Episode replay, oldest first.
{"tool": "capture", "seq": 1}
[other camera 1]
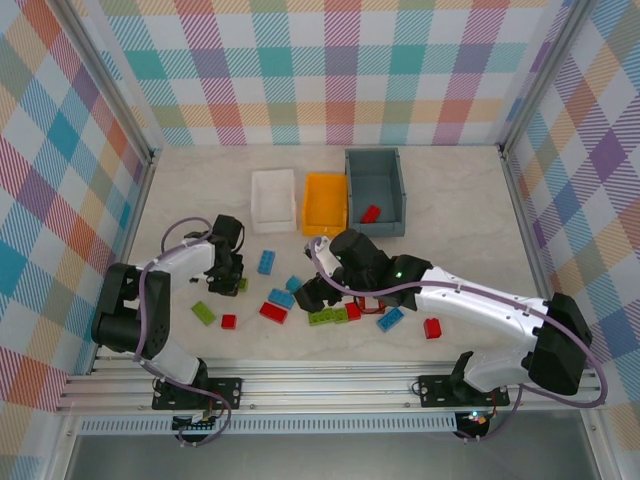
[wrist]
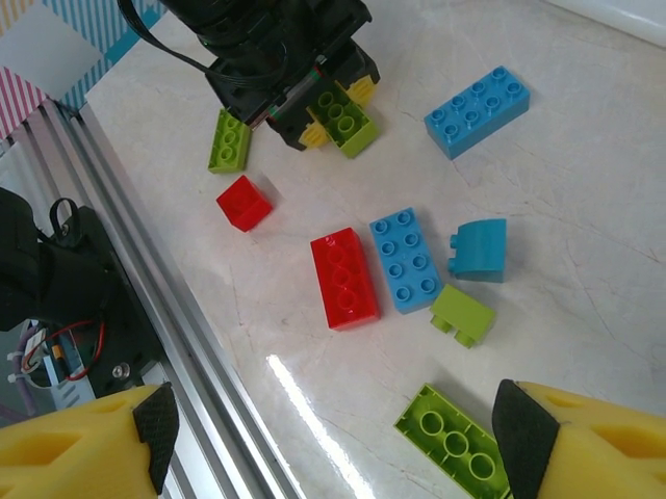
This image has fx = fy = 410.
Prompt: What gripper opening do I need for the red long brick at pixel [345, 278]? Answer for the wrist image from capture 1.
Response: 1.4 inches.

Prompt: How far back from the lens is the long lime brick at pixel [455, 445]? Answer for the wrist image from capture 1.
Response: 8.8 inches.

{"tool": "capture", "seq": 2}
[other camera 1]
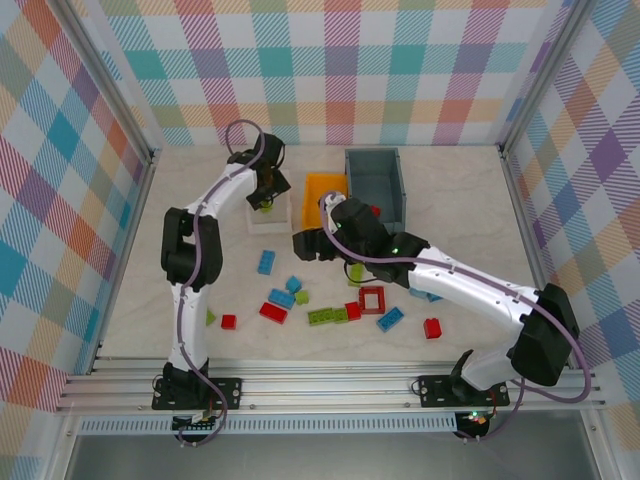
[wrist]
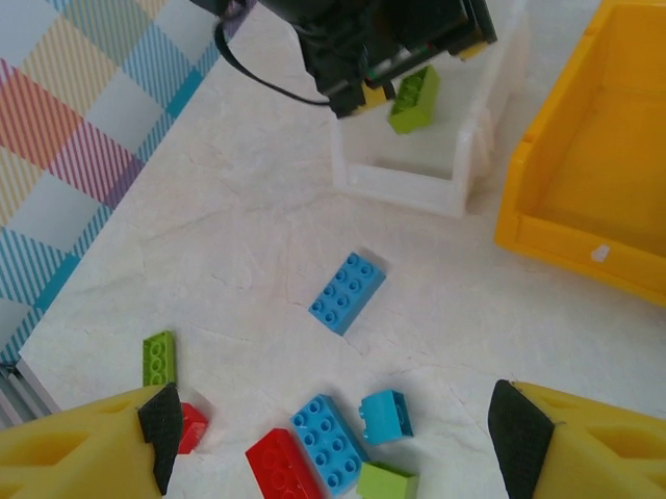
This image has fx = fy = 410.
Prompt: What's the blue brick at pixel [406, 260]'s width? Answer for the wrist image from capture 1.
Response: 1.3 inches.

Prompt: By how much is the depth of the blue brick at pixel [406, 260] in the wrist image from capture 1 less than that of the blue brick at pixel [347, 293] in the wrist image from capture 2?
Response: 2.9 inches.

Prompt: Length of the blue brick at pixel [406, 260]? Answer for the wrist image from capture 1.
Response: 2.6 inches.

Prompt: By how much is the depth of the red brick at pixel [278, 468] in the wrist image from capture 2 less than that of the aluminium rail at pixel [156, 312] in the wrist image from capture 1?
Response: 2.0 inches.

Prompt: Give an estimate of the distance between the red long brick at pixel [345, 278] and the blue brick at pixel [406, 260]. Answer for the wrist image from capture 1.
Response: 1.7 inches.

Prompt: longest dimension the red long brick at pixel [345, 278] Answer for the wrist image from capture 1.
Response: 2.6 inches.

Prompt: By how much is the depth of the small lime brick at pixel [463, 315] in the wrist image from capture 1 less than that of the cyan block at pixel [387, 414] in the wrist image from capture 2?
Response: 1.8 inches.

